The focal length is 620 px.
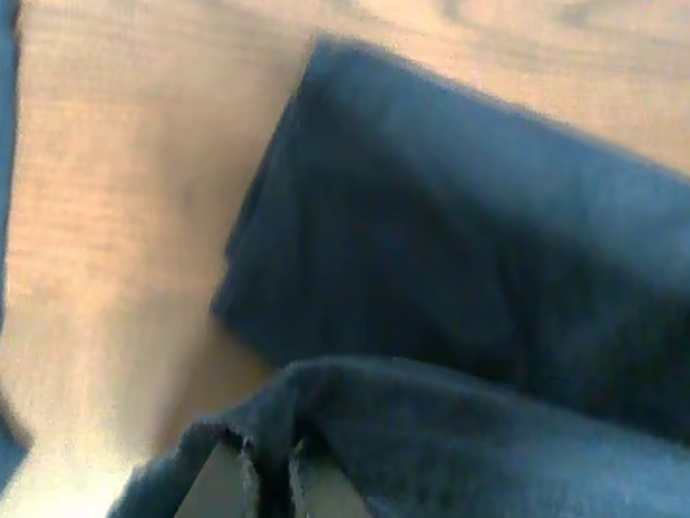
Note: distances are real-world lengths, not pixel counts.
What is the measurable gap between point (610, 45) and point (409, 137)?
20.8 cm

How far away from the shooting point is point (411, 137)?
1.467 feet

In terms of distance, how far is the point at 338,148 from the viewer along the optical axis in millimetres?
442

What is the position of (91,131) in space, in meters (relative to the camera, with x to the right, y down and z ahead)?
(-0.179, -0.090, 0.417)

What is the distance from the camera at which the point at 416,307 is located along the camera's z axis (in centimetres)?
42.2

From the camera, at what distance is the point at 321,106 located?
45.0 cm

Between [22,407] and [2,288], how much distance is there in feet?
0.249

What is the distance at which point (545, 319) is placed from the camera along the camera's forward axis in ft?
1.418

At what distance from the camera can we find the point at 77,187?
0.405 m

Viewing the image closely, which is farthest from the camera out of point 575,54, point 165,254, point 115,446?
point 575,54

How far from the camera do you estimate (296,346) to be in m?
0.404

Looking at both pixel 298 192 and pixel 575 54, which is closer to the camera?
pixel 298 192

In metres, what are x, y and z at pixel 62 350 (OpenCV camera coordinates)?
(-0.178, 0.057, 0.377)

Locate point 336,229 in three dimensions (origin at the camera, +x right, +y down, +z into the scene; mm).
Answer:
(-7, -21, 427)

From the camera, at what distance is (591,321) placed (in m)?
0.435

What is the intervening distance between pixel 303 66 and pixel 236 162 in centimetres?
9.5

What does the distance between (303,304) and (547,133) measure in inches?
8.93

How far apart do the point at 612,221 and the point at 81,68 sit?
39.4 centimetres

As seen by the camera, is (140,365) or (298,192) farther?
(298,192)

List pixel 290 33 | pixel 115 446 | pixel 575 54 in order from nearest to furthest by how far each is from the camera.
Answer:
pixel 115 446, pixel 290 33, pixel 575 54

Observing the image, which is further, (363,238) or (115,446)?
(363,238)

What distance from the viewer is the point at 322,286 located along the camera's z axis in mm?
417

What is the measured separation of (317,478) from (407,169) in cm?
37.9
